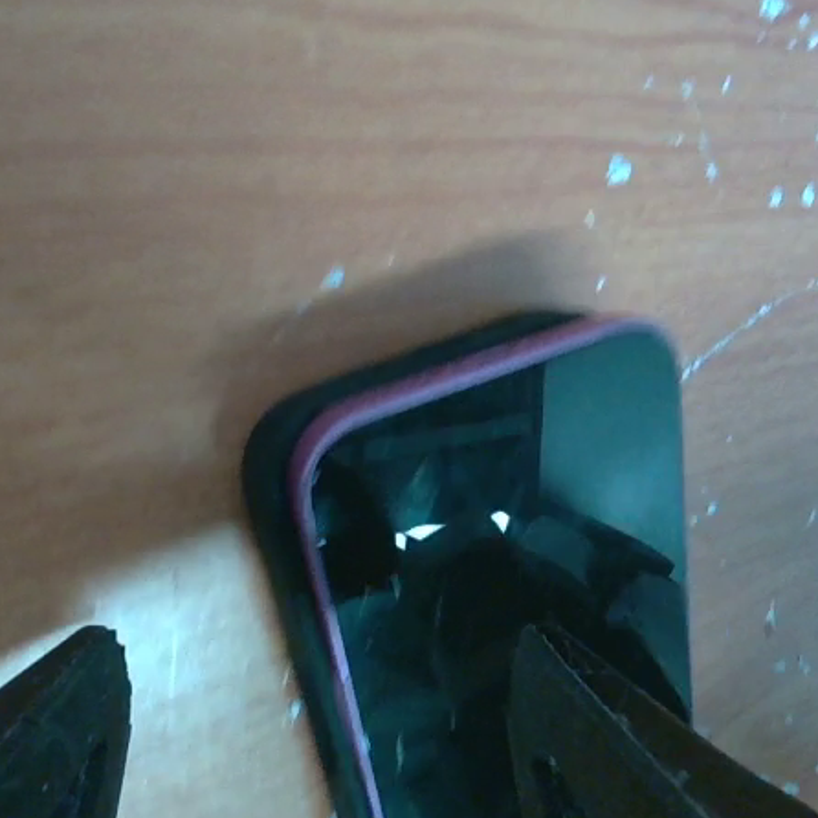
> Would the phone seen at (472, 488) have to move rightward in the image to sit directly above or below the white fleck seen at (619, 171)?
Yes.
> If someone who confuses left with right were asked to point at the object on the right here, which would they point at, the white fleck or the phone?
The phone.
